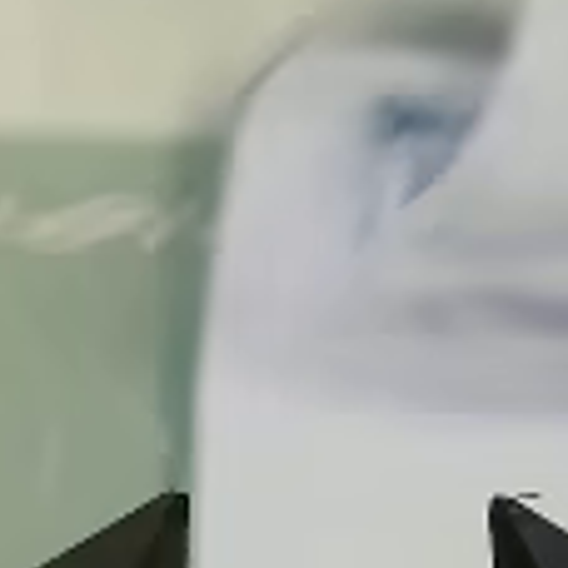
Question: what is distance of the point at 42,191 to the camera
Roughly is fine.
Answer: about 24 centimetres

Question: Which is more close to camera, the point at 406,555 or the point at 151,92?
Answer: the point at 151,92

Question: Is the point at 221,341 less than 40 centimetres out from the lens? Yes or no?
Answer: yes

Question: What is the distance between the camera and the point at 376,2? Roughly is fine.
Answer: about 24 centimetres

Question: What's the camera depth reading for the point at 236,226? Roughly is fine.
Answer: about 25 centimetres

Question: Tell me the distance from the camera to the point at 67,321. Roughly is fine.
Answer: about 25 centimetres

